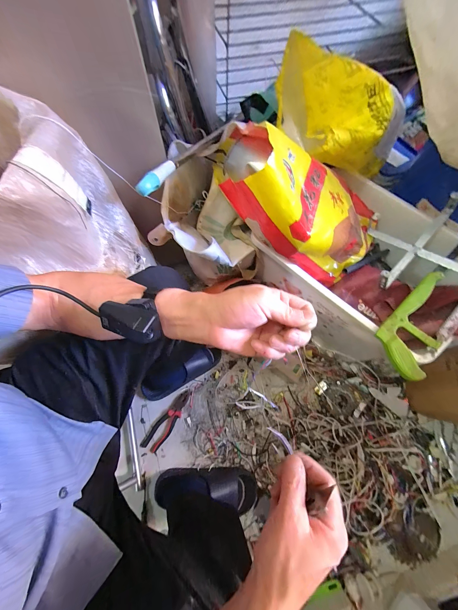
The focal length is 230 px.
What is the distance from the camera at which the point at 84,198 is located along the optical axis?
389 millimetres

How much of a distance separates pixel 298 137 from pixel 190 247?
395 mm

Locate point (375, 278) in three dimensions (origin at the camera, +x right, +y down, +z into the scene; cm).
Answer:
(39.7, -7.1, 62.1)

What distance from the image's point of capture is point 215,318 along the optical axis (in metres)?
0.253

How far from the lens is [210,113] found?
1096mm

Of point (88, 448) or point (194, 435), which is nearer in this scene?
point (88, 448)

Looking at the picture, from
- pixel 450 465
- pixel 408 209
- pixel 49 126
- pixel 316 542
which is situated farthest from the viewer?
pixel 450 465

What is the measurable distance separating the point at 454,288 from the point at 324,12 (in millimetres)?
1181

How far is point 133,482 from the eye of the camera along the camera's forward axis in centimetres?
63.1

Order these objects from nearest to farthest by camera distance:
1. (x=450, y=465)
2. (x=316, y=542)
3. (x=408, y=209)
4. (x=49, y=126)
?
(x=316, y=542) < (x=49, y=126) < (x=408, y=209) < (x=450, y=465)

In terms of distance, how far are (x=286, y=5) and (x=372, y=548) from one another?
175.0 cm

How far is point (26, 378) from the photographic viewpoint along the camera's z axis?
357 mm

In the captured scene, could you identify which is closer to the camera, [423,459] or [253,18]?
[423,459]

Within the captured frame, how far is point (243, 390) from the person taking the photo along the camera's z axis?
2.433 ft

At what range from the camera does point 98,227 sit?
44.7 centimetres

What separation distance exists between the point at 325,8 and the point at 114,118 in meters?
1.152

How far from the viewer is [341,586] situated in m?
0.553

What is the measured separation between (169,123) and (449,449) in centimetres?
123.7

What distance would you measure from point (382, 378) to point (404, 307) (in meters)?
0.334

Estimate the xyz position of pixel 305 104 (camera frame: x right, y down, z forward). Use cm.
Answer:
(18.1, -46.9, 54.5)

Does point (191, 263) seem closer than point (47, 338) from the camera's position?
No

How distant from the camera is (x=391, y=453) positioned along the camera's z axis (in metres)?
0.649

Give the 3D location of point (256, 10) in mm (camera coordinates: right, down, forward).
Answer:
(93, -1000, 795)
